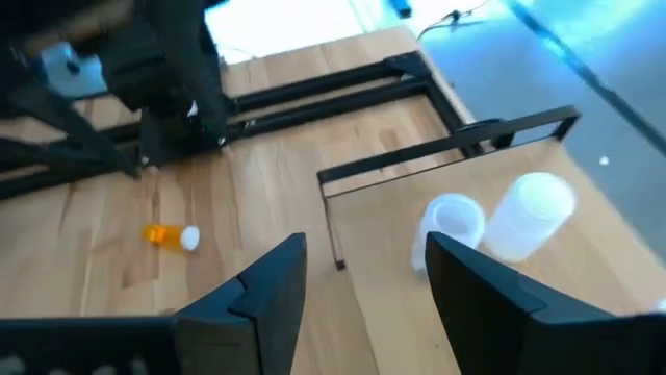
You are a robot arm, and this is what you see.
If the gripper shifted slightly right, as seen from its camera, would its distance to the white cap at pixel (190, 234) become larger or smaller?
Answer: larger
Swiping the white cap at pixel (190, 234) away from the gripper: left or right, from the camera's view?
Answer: left
